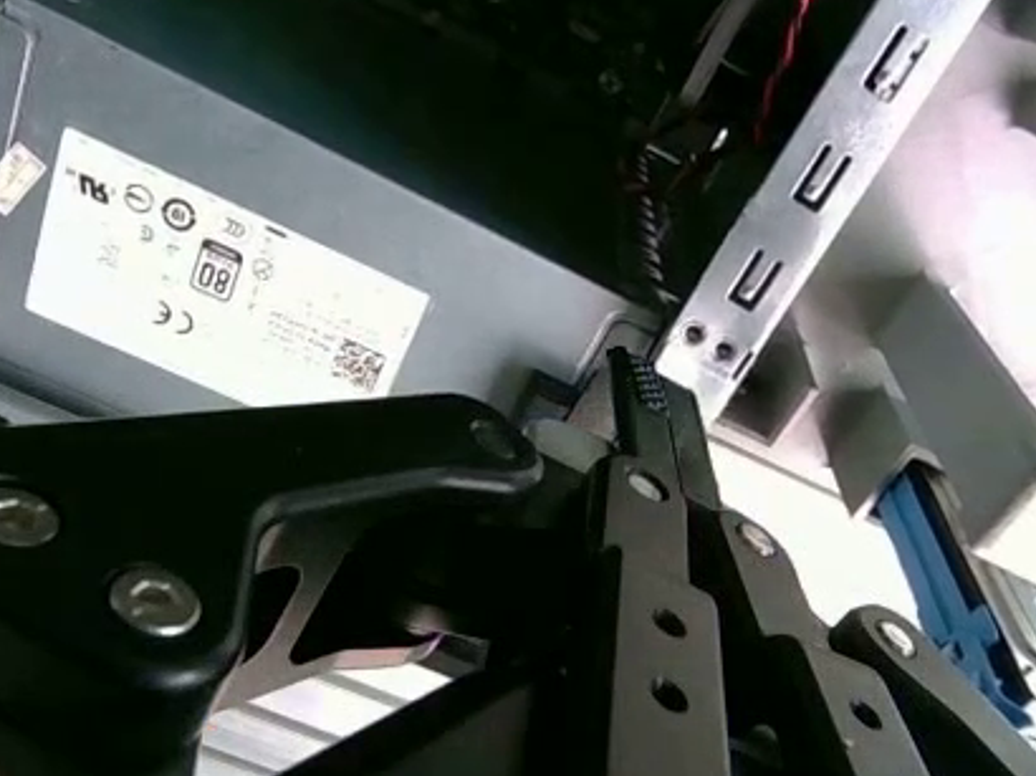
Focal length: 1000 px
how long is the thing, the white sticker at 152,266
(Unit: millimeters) About 76 millimeters.
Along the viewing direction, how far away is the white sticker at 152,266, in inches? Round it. Looks like 8 inches.
